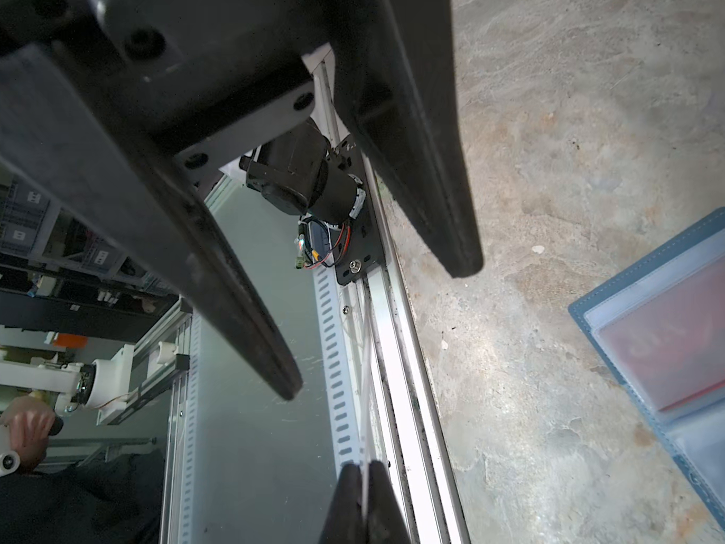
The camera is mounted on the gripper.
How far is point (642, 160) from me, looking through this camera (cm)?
about 26.2 cm
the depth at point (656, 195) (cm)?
about 25.1 cm
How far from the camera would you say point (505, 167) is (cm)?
about 33.5 cm
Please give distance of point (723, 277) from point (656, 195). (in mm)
about 66 mm
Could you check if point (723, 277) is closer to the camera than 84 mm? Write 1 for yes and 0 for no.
0
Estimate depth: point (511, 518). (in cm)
about 25.7 cm
